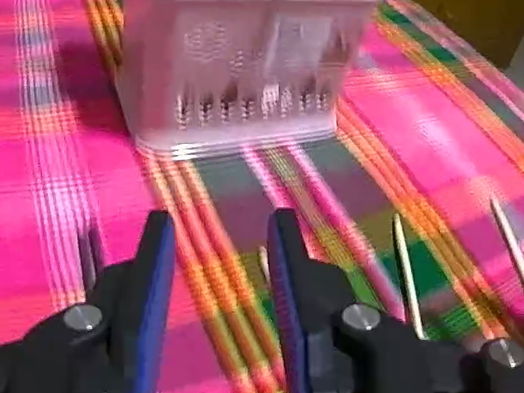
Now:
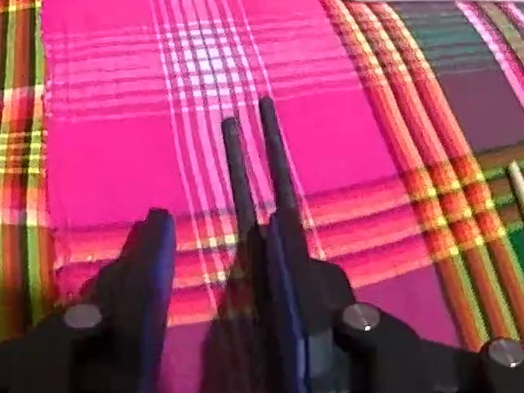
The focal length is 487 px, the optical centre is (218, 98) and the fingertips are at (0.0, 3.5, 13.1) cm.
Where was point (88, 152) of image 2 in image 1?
out of view
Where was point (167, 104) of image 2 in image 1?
[38, 230]
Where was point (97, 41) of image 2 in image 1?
out of view
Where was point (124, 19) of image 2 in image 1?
[13, 175]
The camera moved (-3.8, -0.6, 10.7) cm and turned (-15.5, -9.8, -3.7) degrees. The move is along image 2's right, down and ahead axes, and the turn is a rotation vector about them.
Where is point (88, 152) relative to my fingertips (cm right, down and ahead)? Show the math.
Match in image 1: out of view, so can't triangulate
Depth ≈ 13.8 cm
Right of the camera = (x − centre x) × depth / focal length = (88 − 218) × 13.8 / 487 = -3.7 cm
Down from the camera = (y − centre y) × depth / focal length = (152 − 98) × 13.8 / 487 = 1.5 cm
From the fingertips = (right, down, depth) − fingertips = (-3.7, 1.5, 13.8) − (0.0, 3.5, 13.1) = (-3.7, -2.0, 0.7) cm
Between the fingers? maybe
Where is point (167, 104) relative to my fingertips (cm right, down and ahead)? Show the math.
Match in image 1: (38, 230)
Lens distortion: too large to triangulate
Depth ≈ 15.0 cm
Right of the camera = (x − centre x) × depth / focal length = (167 − 218) × 15.0 / 487 = -1.6 cm
Down from the camera = (y − centre y) × depth / focal length = (104 − 98) × 15.0 / 487 = 0.2 cm
From the fingertips = (right, down, depth) − fingertips = (-1.6, 0.2, 15.0) − (0.0, 3.5, 13.1) = (-1.6, -3.3, 1.9) cm
Between the fingers? no
